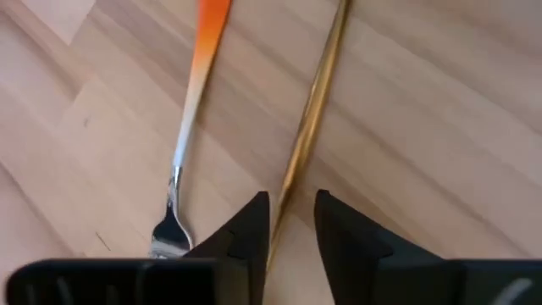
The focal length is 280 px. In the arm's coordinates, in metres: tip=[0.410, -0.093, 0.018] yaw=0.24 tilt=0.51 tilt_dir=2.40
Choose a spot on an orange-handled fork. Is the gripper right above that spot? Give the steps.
Orange-handled fork: pixel (193, 93)
Where the gripper would land: (304, 196)
Error right in the picture ~ -0.057 m
Error up in the picture ~ 0.052 m
Picture right, in the arm's axes = (cos(yaw), sin(yaw)) = (cos(0.24), sin(0.24)) = (0.971, 0.238)
Picture up, in the arm's axes = (-sin(yaw), cos(yaw)) = (-0.238, 0.971)
Move = error right * picture right + error up * picture up = -0.057 * (0.971, 0.238) + 0.052 * (-0.238, 0.971) = (-0.068, 0.037) m
Target = tip + move = (0.410, -0.093) + (-0.068, 0.037) = (0.342, -0.056) m
Distance to move = sqrt((-0.068)**2 + 0.037**2) = 0.077 m
Lined up (within 0.02 m)? 0.077 >= 0.02, so no
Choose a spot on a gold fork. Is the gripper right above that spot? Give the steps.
Gold fork: pixel (309, 110)
Where the gripper would land: (304, 196)
Error right in the picture ~ 0.002 m
Error up in the picture ~ 0.040 m
Picture right, in the arm's axes = (cos(yaw), sin(yaw)) = (cos(0.24), sin(0.24)) = (0.971, 0.238)
Picture up, in the arm's axes = (-sin(yaw), cos(yaw)) = (-0.238, 0.971)
Move = error right * picture right + error up * picture up = 0.002 * (0.971, 0.238) + 0.040 * (-0.238, 0.971) = (-0.008, 0.039) m
Target = tip + move = (0.410, -0.093) + (-0.008, 0.039) = (0.402, -0.054) m
Distance to move = sqrt((-0.008)**2 + 0.039**2) = 0.040 m
Lined up (within 0.02 m)? 0.040 >= 0.02, so no
